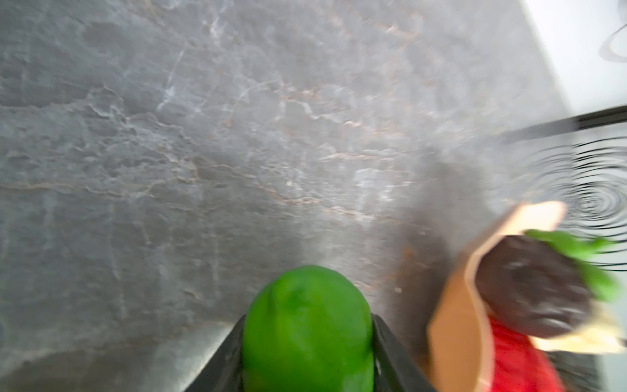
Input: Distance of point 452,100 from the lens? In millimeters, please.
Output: 233
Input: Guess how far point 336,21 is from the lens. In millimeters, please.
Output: 149
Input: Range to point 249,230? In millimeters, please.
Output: 115
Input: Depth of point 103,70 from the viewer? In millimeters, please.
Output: 86
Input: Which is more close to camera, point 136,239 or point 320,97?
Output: point 136,239
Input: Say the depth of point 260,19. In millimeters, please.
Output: 120
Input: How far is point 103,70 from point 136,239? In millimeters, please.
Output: 64
